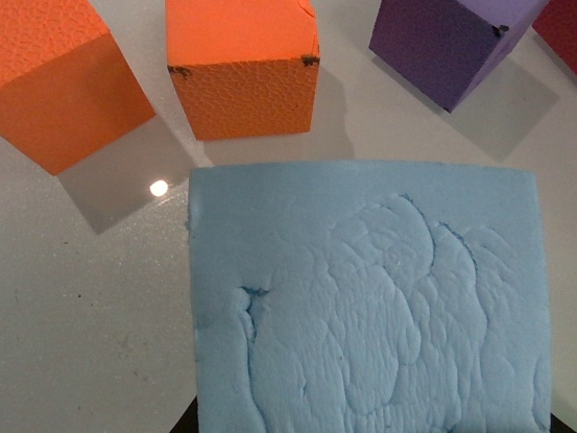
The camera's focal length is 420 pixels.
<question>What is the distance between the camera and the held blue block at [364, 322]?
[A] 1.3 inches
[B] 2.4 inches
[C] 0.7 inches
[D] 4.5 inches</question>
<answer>[B]</answer>
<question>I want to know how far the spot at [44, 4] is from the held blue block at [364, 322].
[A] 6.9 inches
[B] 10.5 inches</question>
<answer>[A]</answer>
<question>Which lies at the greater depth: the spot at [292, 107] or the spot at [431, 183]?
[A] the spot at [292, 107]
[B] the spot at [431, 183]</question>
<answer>[A]</answer>
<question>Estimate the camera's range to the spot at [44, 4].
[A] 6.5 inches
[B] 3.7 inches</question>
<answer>[A]</answer>
